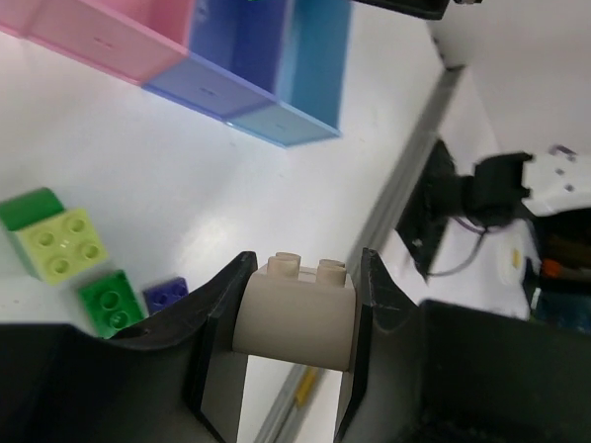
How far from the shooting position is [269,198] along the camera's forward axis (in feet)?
1.234

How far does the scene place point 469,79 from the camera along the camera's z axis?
2.290ft

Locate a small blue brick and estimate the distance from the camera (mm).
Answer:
(166,294), 292 mm

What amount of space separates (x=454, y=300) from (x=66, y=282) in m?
0.586

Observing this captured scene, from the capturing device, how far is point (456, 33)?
2.158 feet

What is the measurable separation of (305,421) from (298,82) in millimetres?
346

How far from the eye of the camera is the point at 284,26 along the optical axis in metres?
0.296

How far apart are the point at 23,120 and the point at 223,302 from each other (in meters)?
0.223

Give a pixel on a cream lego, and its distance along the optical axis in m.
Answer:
(297, 315), 0.106 m

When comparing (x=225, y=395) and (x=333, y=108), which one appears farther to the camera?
(x=333, y=108)

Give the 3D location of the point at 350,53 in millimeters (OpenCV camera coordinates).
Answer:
(66, -203, 468)

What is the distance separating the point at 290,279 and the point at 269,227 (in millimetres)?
259

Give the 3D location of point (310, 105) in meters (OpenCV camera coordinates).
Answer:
(0.015, -0.110, 0.368)

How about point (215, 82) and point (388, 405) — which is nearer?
point (388, 405)

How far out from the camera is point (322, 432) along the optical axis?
419 millimetres

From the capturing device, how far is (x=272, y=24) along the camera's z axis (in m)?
0.307

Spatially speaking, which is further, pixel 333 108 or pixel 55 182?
pixel 333 108

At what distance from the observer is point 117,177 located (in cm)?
27.8

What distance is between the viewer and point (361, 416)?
0.238ft
